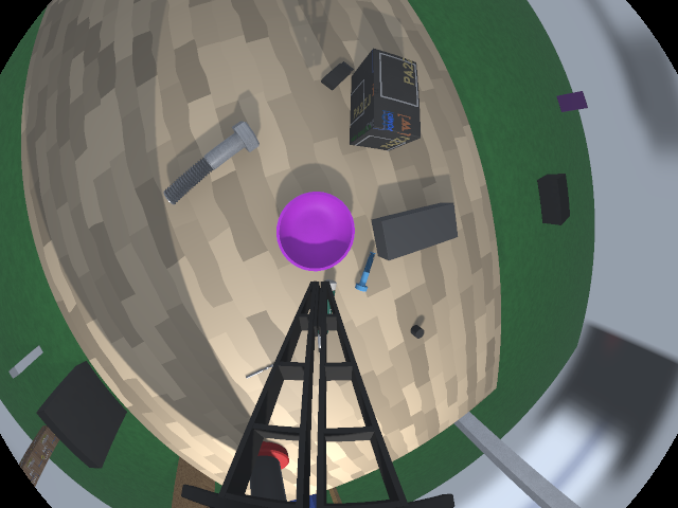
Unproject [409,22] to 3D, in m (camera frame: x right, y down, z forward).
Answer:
(0.115, -0.378, 0.246)

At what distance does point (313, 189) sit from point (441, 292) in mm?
242

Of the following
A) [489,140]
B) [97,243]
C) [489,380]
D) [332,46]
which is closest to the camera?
[97,243]

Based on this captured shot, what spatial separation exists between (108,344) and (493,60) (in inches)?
98.33

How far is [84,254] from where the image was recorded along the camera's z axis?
180mm

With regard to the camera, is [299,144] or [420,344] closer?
[299,144]

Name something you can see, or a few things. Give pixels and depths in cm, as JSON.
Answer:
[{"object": "block", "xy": [414, 230], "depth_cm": 27.2}, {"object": "bowl", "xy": [315, 231], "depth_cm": 26.4}, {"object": "box", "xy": [385, 102], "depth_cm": 19.4}, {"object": "cap", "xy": [416, 331], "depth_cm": 32.1}, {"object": "plug", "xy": [337, 75], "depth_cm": 23.0}, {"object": "bolt", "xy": [364, 274], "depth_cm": 28.4}]

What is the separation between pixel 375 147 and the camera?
0.265 meters

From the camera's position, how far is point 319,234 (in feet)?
0.872

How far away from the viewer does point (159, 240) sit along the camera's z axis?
0.216 metres

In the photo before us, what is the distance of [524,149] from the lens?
1.397m

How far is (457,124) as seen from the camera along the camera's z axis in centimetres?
30.0

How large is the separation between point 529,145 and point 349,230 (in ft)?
7.071

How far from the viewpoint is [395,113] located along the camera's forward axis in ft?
0.652

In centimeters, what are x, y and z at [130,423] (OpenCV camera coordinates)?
(-140.7, 114.9, 86.6)

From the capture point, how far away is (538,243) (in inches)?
64.16

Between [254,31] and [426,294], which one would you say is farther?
[426,294]

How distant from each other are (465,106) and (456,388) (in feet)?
5.043
